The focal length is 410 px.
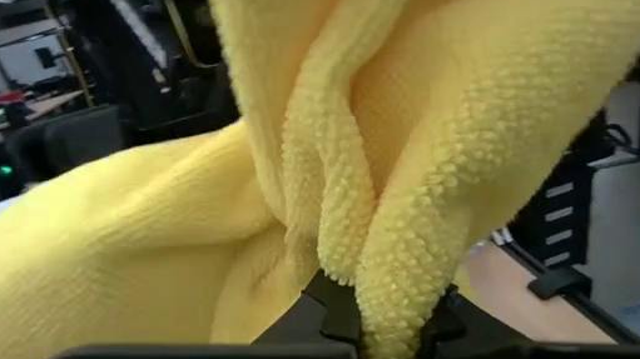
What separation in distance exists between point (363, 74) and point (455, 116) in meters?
0.03

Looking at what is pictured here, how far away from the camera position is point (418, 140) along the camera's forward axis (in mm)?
85

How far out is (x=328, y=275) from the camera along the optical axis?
82mm

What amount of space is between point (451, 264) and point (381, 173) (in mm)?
26

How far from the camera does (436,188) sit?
78mm

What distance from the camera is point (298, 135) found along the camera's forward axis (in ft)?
0.31

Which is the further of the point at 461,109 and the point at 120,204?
the point at 120,204

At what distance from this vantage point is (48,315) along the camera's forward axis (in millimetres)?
107

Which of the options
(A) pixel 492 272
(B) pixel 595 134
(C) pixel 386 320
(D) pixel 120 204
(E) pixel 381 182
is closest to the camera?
(C) pixel 386 320

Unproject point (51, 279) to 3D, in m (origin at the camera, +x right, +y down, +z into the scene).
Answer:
(-0.071, 0.026, 0.107)

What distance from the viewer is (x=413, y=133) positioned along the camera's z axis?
89 millimetres

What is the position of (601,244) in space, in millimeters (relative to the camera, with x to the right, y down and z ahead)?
(1151, 266, 1599)

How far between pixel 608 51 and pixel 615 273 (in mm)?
1757

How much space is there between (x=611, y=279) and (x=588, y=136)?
1.13 meters

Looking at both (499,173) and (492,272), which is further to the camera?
(492,272)

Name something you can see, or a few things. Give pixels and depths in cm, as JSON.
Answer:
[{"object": "yellow towel", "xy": [382, 323], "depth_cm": 7.0}]

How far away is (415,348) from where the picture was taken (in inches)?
2.59

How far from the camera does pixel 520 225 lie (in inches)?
24.23
